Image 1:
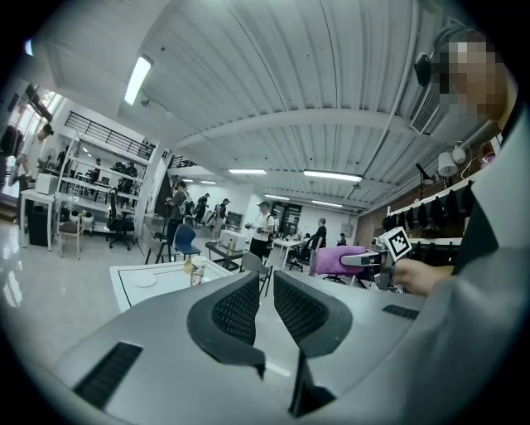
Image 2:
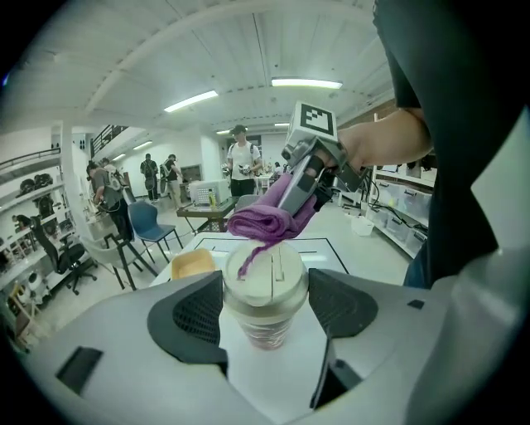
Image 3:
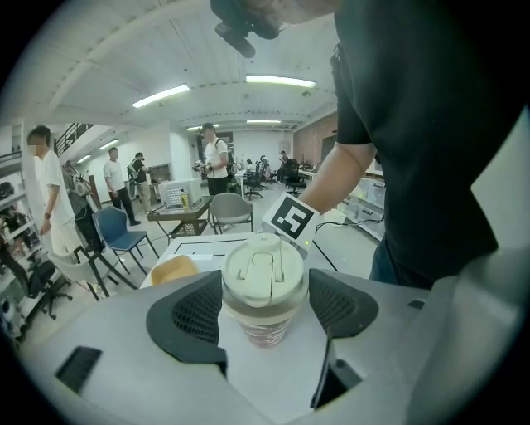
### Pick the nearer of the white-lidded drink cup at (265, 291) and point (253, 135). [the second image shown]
white-lidded drink cup at (265, 291)

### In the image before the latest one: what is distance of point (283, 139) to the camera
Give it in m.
5.32

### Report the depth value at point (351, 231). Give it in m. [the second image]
1.98

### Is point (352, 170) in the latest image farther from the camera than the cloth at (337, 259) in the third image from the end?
no

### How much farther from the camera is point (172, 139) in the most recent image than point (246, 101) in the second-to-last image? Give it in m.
0.56

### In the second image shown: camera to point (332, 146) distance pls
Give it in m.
0.15

